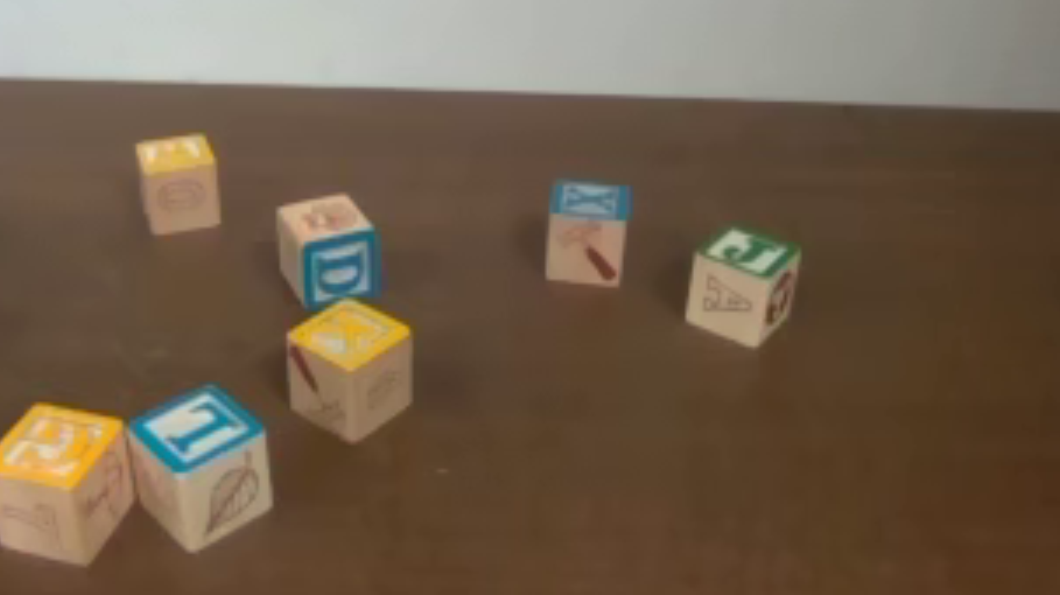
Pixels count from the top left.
the yellow-faced cube near 348,344 width (real)	0.040 m
the yellow-faced cube near 348,344 distance to camera	0.373 m
